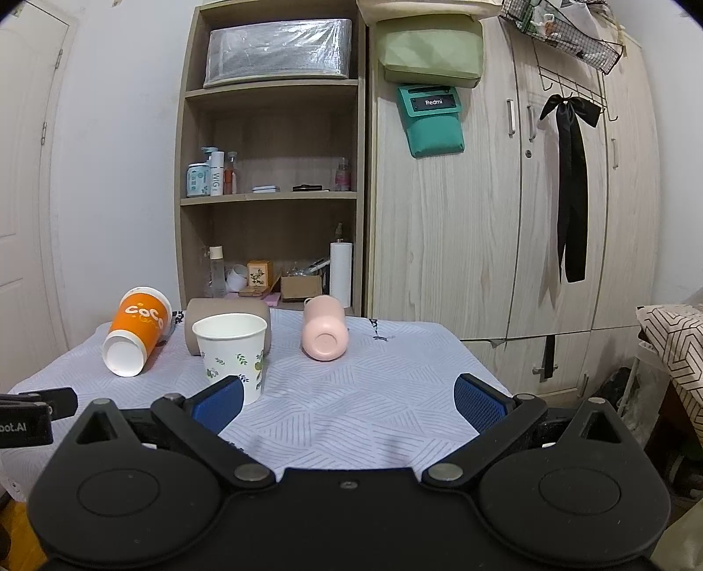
what depth is point (238, 250) at
Use mm. A rough figure will do. Answer in a sentence. Its depth is about 1034 mm.
Find the wardrobe and give the pixel. (505, 220)
closest to cam between point (258, 171) and point (360, 453)? Answer in a sentence. Point (360, 453) is nearer the lens.
